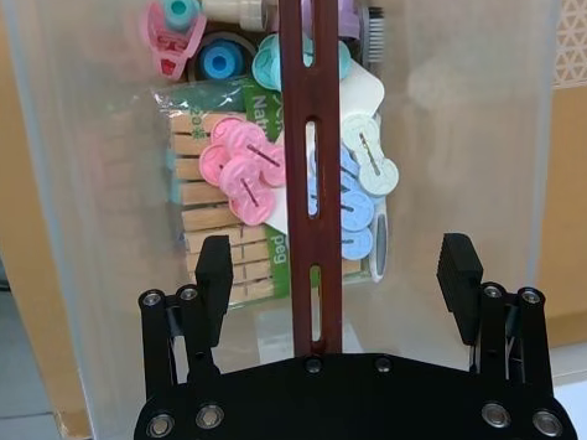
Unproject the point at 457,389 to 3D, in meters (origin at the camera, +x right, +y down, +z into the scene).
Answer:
(0.039, 0.040, 0.116)

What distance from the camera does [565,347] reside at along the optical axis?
420 millimetres

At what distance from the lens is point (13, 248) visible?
341 mm

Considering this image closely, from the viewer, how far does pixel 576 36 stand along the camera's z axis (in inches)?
13.14

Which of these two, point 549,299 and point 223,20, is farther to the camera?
point 549,299

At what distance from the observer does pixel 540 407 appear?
4.38 inches

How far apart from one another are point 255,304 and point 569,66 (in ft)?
0.92

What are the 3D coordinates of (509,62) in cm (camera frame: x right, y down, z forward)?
(9.0, -6.5, 19.6)

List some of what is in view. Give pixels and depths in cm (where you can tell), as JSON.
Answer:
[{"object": "handle", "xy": [312, 150]}, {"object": "basket", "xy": [57, 150], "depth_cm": 16.9}]

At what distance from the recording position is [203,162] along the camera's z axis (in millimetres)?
284

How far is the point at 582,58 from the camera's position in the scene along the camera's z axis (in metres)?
0.34

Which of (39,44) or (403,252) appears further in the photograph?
(403,252)

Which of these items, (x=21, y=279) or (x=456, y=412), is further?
(x=21, y=279)

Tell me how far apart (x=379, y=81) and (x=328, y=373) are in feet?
0.71

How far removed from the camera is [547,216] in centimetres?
37.8

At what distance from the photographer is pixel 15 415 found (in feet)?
3.10

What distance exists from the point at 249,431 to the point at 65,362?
1.042ft

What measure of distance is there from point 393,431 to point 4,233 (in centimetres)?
32.2
